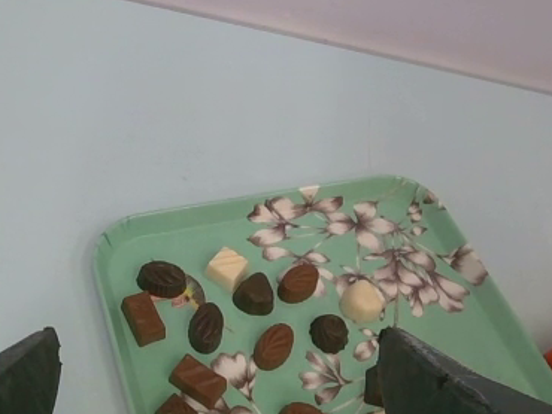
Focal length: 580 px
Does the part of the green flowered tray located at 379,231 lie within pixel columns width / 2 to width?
Yes.
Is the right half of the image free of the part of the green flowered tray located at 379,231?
No.
